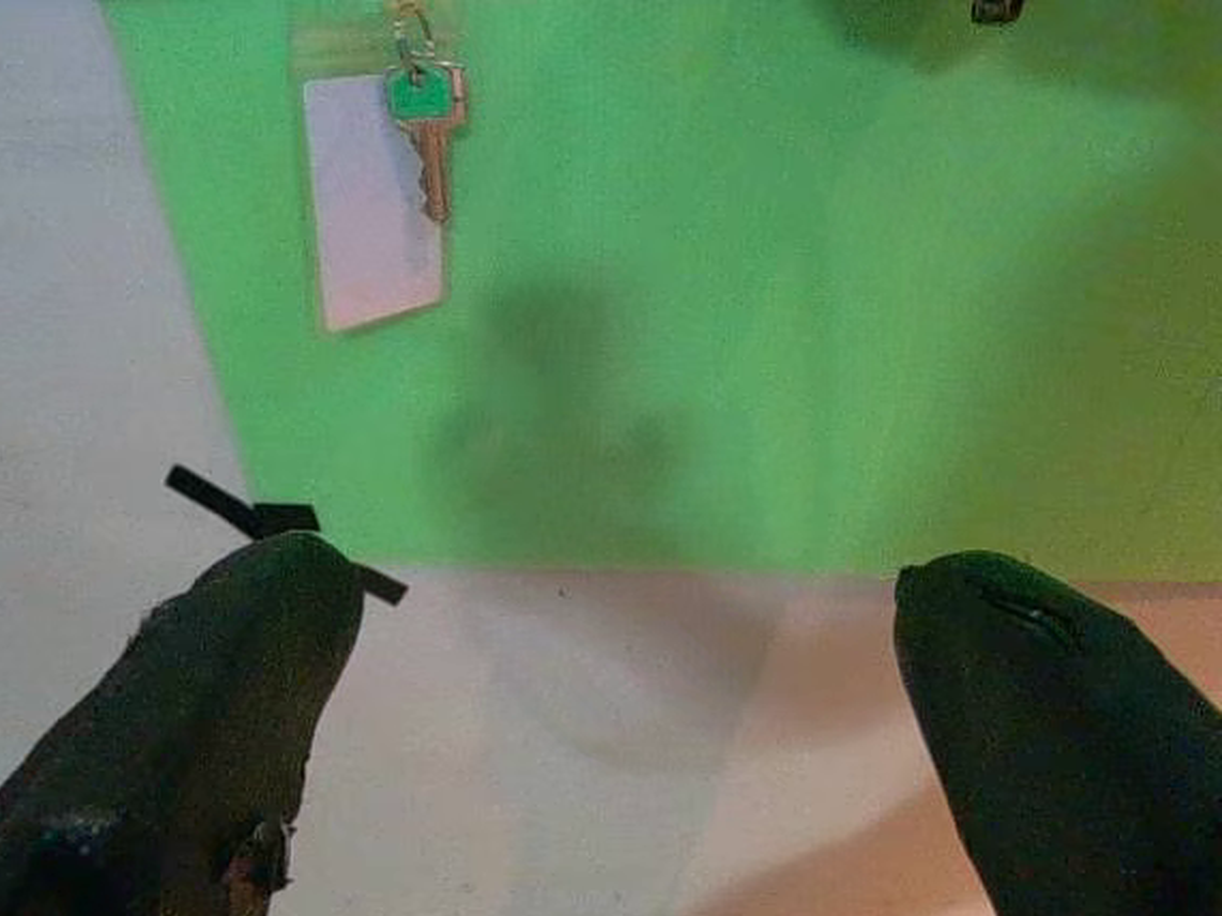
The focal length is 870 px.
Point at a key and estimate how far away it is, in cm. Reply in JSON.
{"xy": [424, 95], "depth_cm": 26.4}
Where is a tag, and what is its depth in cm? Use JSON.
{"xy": [377, 236], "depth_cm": 28.3}
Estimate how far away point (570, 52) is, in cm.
27.5
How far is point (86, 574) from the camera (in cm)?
44.4
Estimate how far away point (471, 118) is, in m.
0.29
